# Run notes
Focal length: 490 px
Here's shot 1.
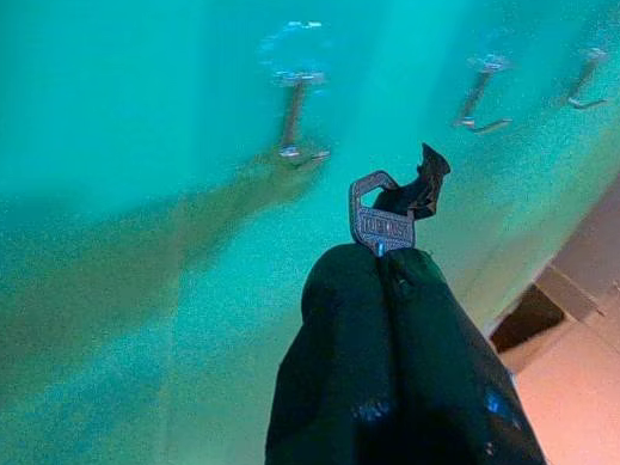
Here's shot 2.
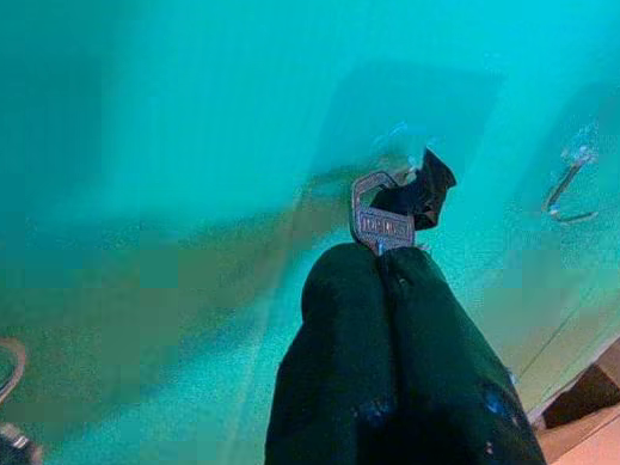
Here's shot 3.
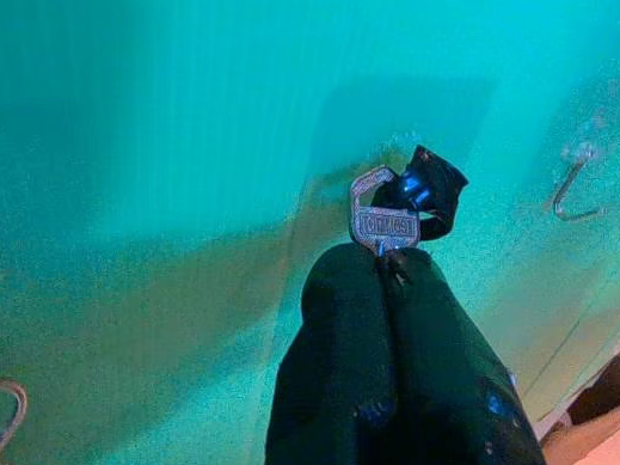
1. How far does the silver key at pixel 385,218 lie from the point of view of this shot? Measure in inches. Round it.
Maybe 4 inches.
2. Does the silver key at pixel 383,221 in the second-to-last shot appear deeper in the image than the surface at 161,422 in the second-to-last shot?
No.
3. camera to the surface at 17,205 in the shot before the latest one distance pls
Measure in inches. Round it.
Looks like 3 inches.
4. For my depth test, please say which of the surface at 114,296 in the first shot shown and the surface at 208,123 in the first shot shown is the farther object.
I'd go with the surface at 114,296 in the first shot shown.
